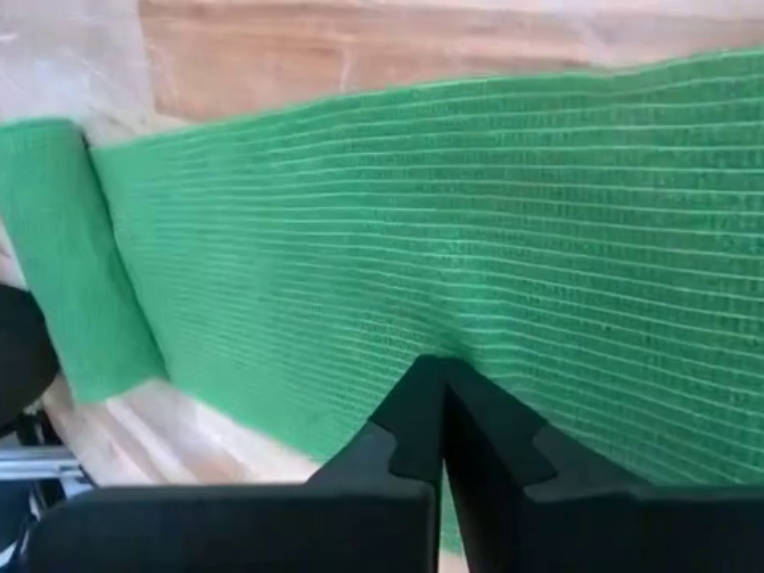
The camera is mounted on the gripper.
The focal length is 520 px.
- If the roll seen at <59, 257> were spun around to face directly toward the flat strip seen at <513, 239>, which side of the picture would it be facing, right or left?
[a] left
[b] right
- b
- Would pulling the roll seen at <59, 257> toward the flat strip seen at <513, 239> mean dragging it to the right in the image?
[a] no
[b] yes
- b
